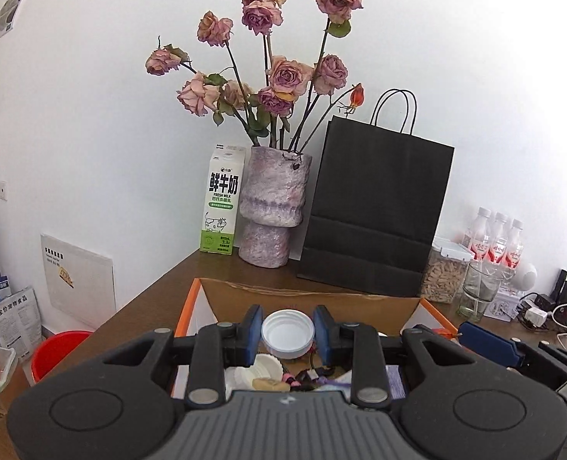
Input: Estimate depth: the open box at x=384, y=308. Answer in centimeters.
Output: 38.8
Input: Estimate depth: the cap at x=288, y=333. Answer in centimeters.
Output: 13.7
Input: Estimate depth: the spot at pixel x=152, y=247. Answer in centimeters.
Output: 75.7
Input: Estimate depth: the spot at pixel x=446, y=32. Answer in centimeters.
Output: 50.2
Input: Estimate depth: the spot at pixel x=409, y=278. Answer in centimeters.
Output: 54.5
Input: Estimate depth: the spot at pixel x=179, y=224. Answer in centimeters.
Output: 72.6
